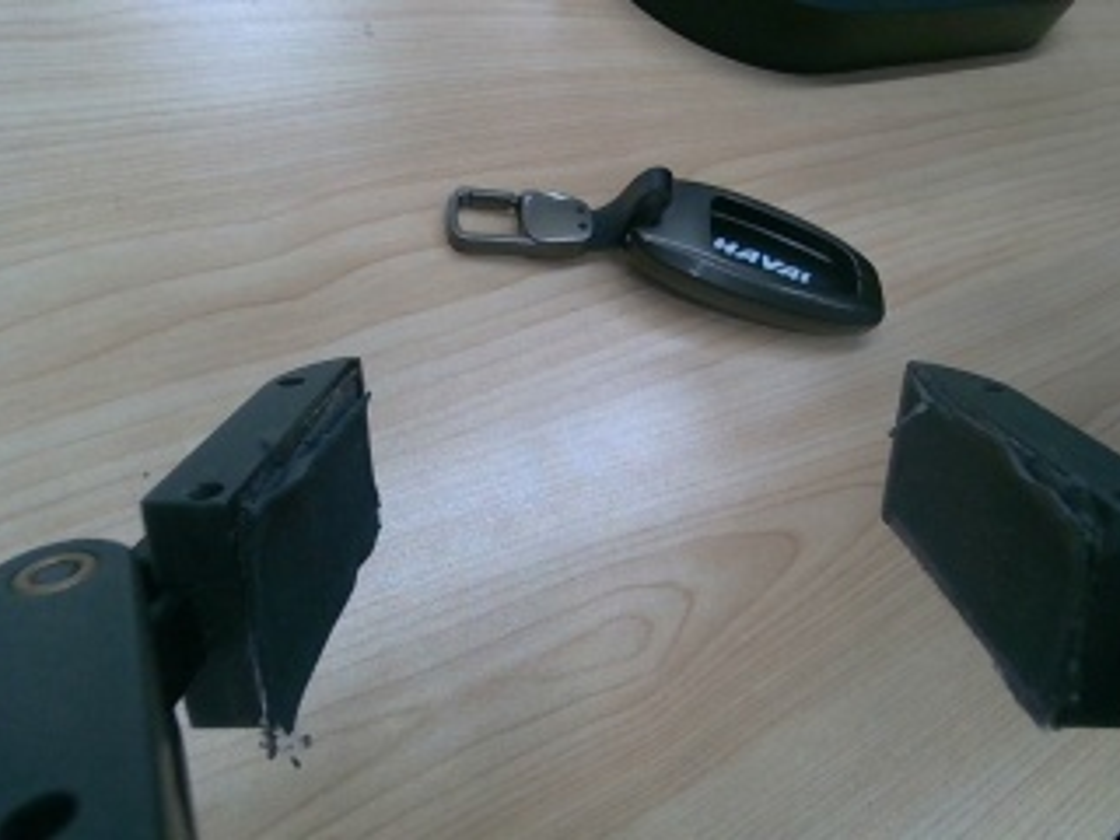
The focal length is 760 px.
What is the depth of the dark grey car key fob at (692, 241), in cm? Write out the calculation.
True span ≈ 13.1 cm
Opposite edges: (475, 189), (880, 286)
Span in pixels = √((880 − 475)² + (286 − 189)²) = 416 px
Distance from the camera = focal length × true span ÷ span in pixels = 760 × 13.1 ÷ 416 = 23.9 cm
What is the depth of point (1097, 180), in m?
0.35
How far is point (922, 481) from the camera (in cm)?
10.0
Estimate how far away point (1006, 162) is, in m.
0.34
